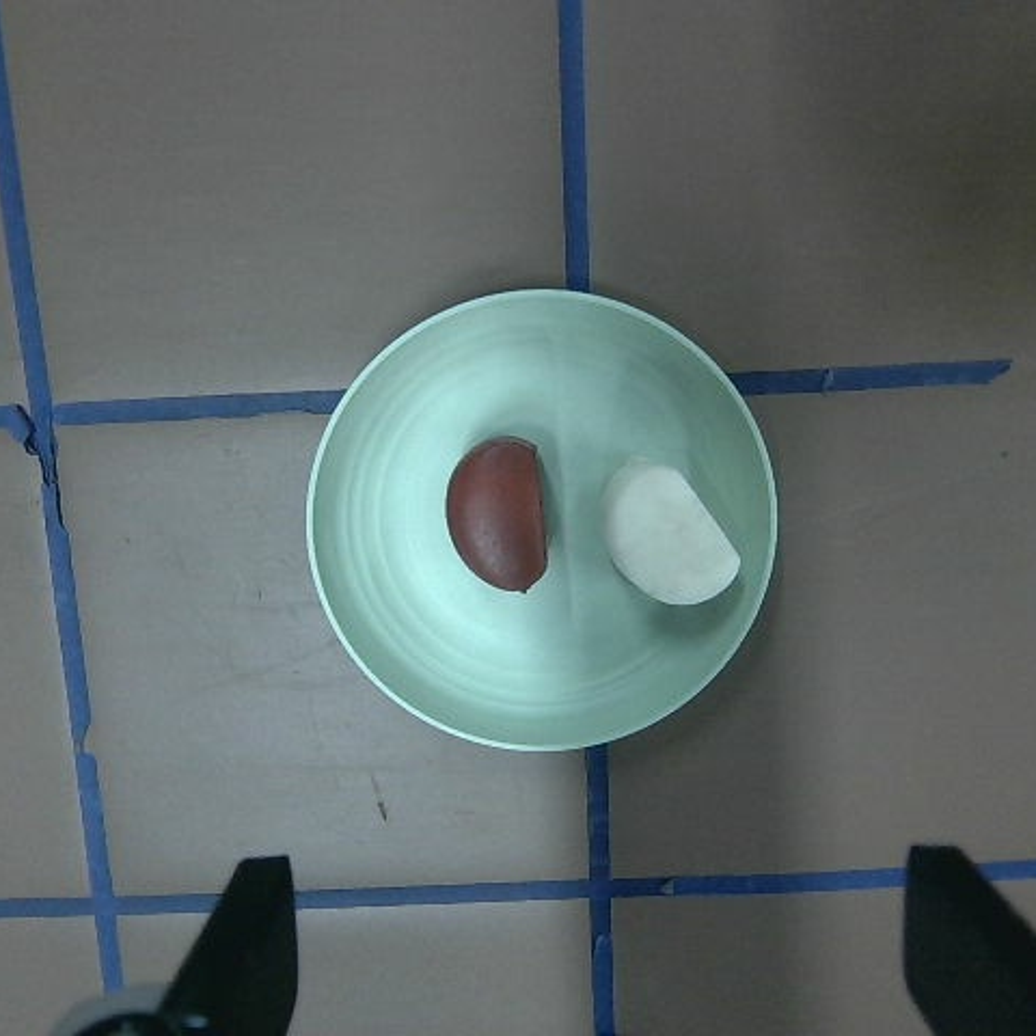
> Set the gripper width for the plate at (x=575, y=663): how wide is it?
around 19.7 centimeters
